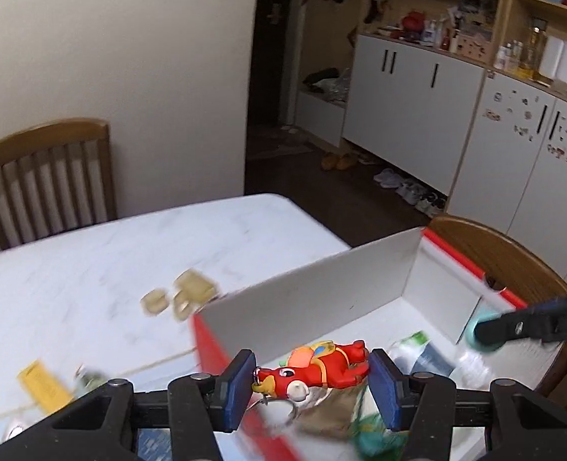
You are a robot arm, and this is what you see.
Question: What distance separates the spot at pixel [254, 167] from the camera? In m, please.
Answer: 2.61 m

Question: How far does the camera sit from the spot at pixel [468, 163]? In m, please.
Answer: 1.88 m

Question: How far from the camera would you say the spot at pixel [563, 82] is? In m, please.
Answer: 1.47 m

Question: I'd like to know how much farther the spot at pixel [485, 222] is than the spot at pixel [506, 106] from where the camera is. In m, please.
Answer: 0.28 m

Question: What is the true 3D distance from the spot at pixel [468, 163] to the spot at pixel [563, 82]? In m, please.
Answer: 0.75 m

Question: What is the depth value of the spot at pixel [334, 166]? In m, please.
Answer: 2.68 m

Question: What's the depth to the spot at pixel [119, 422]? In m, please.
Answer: 0.07 m

